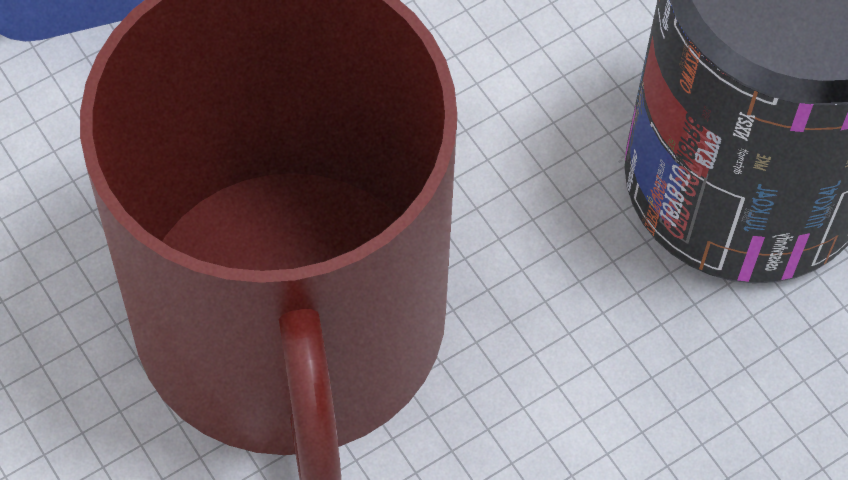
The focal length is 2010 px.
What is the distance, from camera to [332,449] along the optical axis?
478mm

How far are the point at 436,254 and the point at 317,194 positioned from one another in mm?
95

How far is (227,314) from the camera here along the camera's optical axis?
0.483 m

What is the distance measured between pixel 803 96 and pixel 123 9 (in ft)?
0.753

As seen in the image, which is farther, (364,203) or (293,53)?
(364,203)

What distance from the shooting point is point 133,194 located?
0.547m

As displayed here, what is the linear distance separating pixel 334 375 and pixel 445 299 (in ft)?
0.172

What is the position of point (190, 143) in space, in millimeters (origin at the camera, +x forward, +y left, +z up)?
(565, 66, 27)

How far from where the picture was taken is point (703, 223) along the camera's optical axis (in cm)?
56.4

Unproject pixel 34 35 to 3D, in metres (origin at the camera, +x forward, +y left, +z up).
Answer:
(0.622, 0.121, 0.063)

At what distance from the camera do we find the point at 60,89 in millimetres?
617

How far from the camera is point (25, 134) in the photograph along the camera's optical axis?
61.0 cm

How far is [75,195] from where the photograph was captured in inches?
23.64

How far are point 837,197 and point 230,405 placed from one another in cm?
17.3

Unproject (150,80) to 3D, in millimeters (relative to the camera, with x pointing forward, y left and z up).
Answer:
(523, 71, 41)

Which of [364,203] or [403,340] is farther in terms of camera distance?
[364,203]

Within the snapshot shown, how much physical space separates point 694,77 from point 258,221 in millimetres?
147

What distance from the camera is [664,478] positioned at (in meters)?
0.562

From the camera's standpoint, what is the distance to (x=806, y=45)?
19.61 inches

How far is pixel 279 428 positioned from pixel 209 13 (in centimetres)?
11.4
